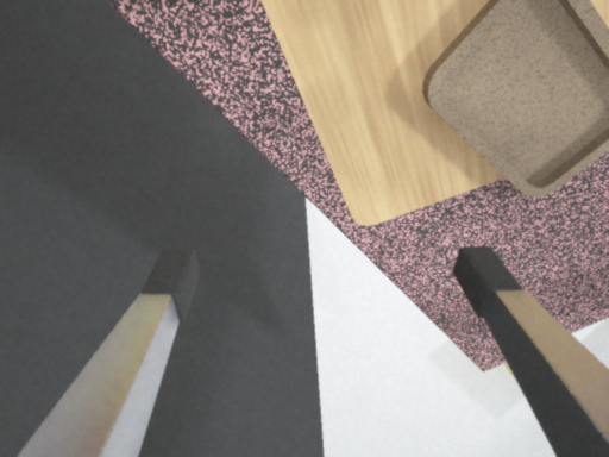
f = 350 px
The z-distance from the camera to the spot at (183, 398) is 39 centimeters.
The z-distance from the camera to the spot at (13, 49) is 49 centimeters.
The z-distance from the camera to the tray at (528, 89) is 23 centimeters.
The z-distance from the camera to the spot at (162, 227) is 52 centimeters.
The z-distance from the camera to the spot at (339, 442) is 225 centimeters.
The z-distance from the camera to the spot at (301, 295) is 74 centimeters.
